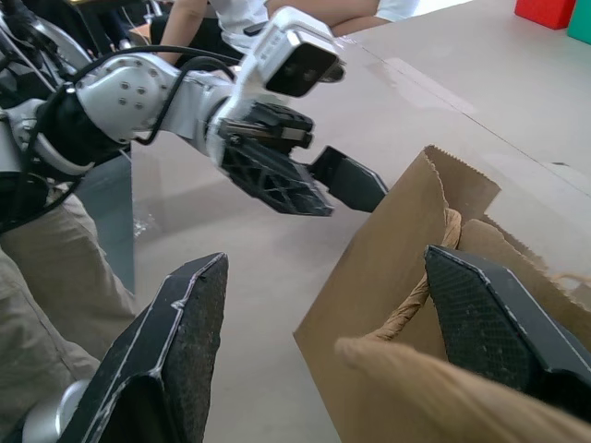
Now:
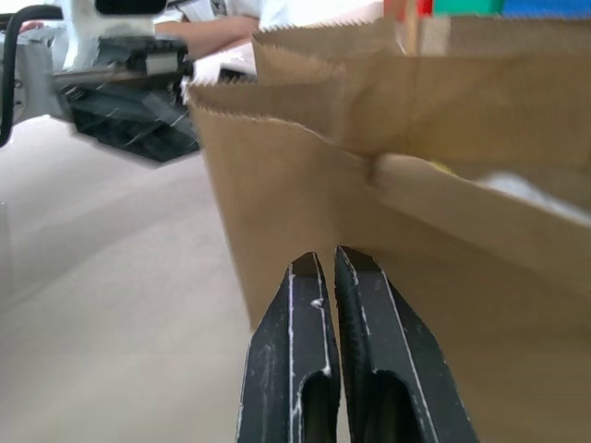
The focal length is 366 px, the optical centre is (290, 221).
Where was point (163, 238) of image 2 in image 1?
hidden
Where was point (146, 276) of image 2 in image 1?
[265, 237]
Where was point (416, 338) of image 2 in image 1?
on the gripper
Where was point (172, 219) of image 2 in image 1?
hidden
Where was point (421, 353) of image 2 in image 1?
on the gripper
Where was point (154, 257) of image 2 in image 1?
[272, 223]
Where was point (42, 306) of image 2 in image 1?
[187, 245]
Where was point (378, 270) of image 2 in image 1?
on the gripper
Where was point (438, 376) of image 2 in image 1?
on the gripper
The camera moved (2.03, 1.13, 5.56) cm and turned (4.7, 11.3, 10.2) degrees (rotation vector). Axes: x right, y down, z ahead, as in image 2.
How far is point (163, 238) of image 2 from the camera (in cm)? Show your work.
In image 1: hidden, so can't triangulate
Depth: about 27.0 cm
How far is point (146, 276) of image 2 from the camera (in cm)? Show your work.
In image 1: (265, 237)
Lens distortion: small
Corrected for the turn = (265, 237) rotated by (-4.7, -11.3, -10.2) degrees = (197, 279)
Parallax in x = 197 - 146 = 51 px
Pixels from centre = 197 - 290 = -93 px
Depth = (focal length * move right - pixels from centre * move ahead) / parallax = (366 * 2.03 - (-93) * 5.56) / 51 = (742.98 - (-517.08)) / 51 = 1260.06 / 51 = 24.7 cm
